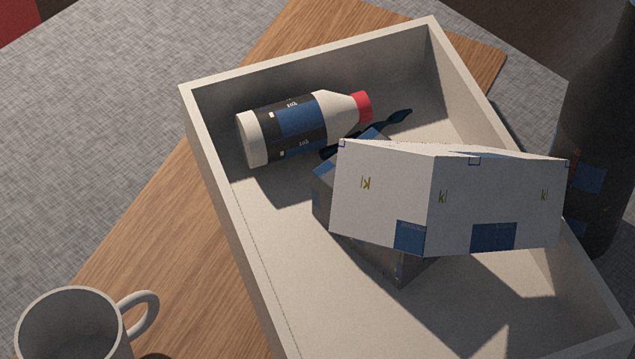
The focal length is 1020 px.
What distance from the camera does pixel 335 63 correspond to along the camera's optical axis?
992mm

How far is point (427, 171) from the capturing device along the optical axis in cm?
69.2

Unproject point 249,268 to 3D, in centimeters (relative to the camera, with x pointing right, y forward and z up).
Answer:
(-5.5, 83.6, -7.3)

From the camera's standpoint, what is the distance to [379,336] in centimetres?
87.0

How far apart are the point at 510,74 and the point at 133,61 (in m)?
0.394

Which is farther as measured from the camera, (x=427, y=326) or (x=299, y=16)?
(x=299, y=16)

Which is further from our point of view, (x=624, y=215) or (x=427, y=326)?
(x=624, y=215)

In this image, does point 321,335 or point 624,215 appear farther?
point 624,215

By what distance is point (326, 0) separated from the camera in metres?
1.126

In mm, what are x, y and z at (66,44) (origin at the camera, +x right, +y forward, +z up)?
(-268, 1089, 144)

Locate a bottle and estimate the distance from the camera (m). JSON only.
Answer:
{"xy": [299, 125], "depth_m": 0.946}

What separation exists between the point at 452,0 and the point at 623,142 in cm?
170.5

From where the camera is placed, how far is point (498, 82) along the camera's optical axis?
3.453 ft

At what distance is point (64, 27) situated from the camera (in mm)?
1105

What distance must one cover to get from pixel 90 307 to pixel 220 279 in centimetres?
12.5

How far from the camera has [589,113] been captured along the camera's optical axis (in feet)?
2.547

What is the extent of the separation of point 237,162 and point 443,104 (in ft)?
0.702

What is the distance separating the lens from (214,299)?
89.6 centimetres
